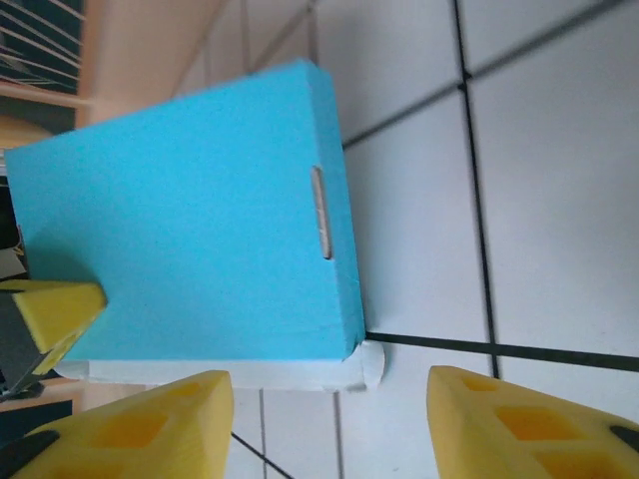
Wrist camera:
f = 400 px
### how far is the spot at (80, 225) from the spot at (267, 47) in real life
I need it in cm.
18.2

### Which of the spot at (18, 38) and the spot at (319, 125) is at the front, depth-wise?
spot at (319, 125)

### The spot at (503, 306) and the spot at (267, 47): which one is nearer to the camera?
spot at (503, 306)

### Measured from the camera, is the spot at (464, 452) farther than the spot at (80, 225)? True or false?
false

